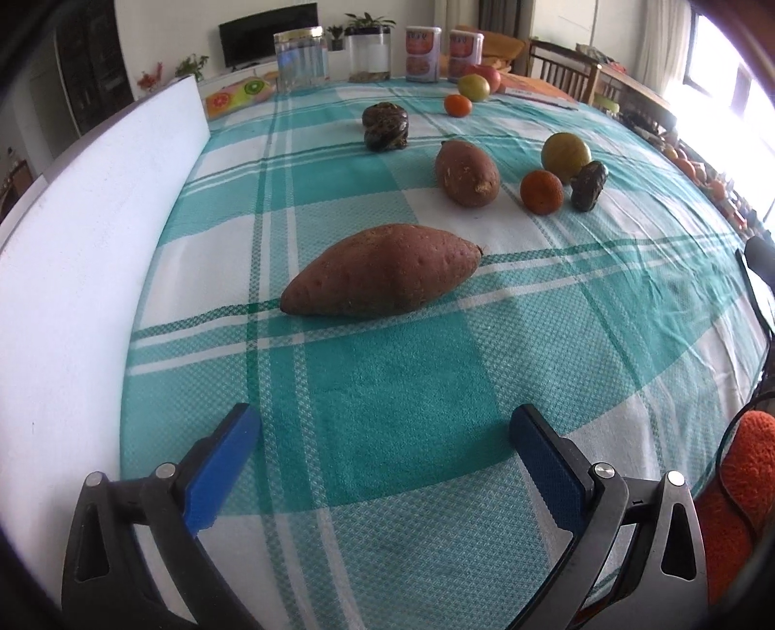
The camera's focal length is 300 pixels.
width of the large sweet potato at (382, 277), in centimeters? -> 3.8 cm.
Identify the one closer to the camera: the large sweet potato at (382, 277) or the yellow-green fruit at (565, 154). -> The large sweet potato.
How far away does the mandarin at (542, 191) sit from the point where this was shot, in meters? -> 0.166 m.
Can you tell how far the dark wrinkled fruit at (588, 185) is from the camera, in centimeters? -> 17.0 cm.
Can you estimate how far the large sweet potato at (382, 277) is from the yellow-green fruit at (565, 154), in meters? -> 0.210 m.
